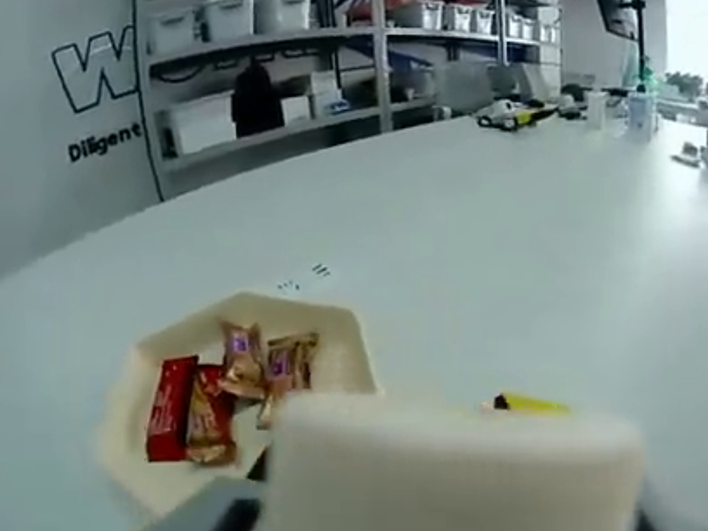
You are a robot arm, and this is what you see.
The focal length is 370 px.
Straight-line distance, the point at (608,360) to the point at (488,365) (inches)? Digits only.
3.5
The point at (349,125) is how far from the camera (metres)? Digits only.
2.723
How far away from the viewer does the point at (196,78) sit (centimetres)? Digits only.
200.5
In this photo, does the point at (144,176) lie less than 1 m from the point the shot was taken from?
nope
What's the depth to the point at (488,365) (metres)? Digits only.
0.236
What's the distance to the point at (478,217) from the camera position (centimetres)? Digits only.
44.8
